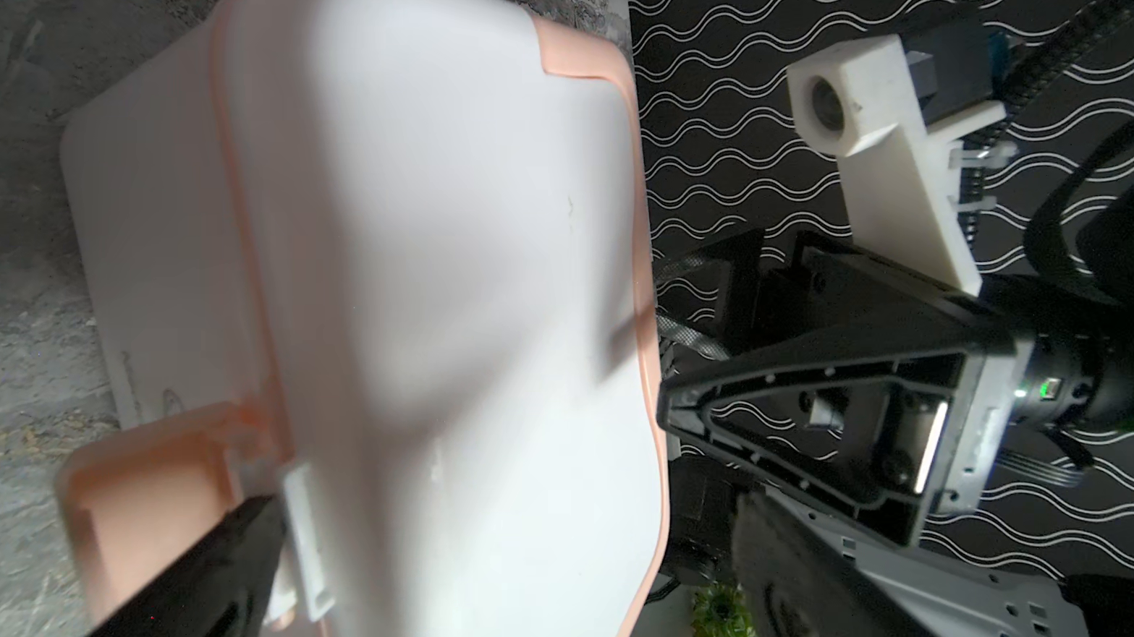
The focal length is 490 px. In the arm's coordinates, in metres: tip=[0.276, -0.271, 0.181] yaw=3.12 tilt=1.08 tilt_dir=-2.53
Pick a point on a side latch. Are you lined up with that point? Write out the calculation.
Side latch: pixel (304, 532)
Going straight down, the gripper lands at: (447, 507)
Offset right in the picture ≈ -0.021 m
Offset up in the picture ≈ -0.001 m
Picture right, in the arm's axes = (cos(yaw), sin(yaw)) = (cos(3.12), sin(3.12)) = (-1.000, 0.022)
Picture up, in the arm's axes = (-sin(yaw), cos(yaw)) = (-0.022, -1.000)
Move = offset right × picture right + offset up × picture up = -0.021 × (-1.000, 0.022) + (-0.001) × (-0.022, -1.000) = (0.021, 0.001) m
Goal = tip + move = (0.276, -0.271) + (0.021, 0.001) = (0.297, -0.270) m
Length of the move = √(0.021² + 0.001²) = 0.021 m
Lined up (within 0.02 m)? 0.021 ≥ 0.02, so no
